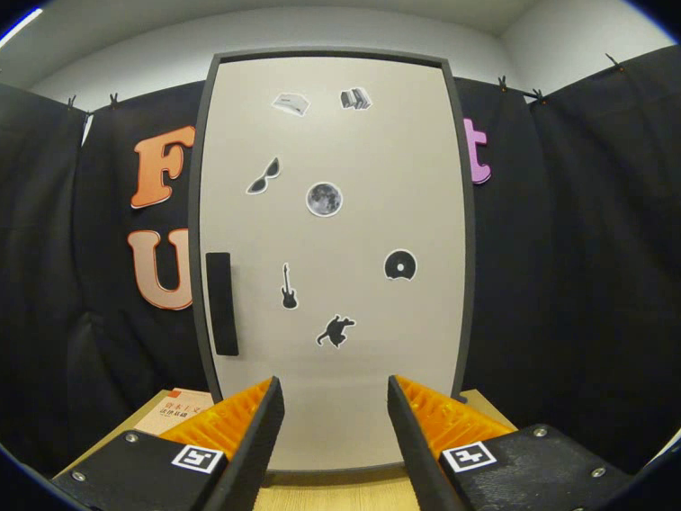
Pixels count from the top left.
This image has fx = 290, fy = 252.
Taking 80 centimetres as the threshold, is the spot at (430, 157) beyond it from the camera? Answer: nope
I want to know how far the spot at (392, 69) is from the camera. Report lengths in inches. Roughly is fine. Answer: about 15 inches
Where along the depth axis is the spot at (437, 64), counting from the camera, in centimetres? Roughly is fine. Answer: about 39 centimetres
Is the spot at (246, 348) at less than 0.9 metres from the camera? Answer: yep
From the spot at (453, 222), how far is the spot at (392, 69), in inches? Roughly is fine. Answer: about 12 inches
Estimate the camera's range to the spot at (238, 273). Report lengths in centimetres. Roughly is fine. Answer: about 37 centimetres
